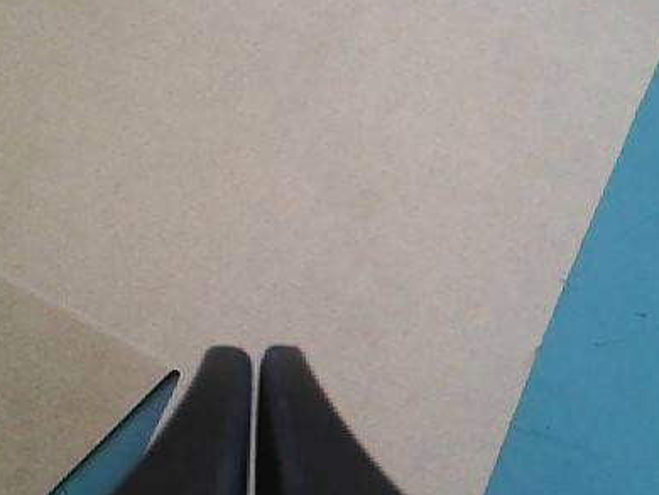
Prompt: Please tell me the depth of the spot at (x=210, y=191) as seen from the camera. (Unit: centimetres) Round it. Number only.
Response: 29

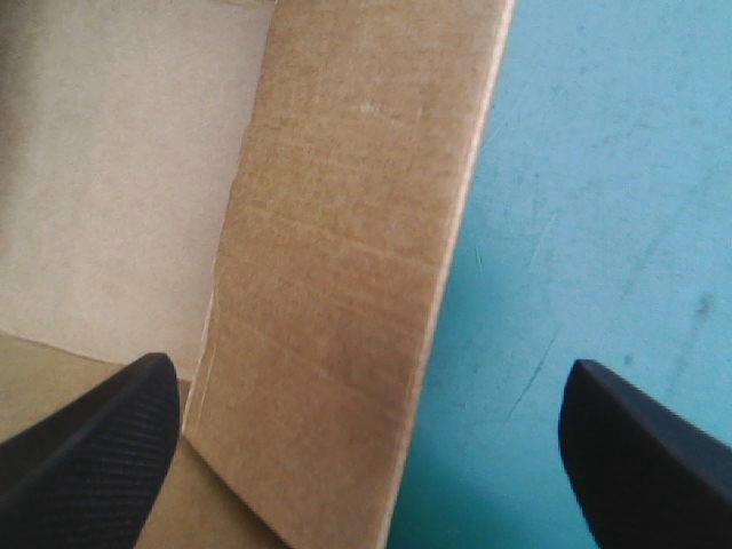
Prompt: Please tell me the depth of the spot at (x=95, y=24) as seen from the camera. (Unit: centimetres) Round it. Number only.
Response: 26

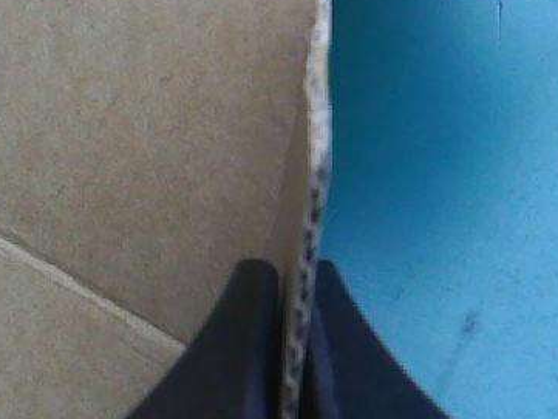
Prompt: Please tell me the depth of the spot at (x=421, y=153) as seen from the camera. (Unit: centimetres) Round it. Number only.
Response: 34

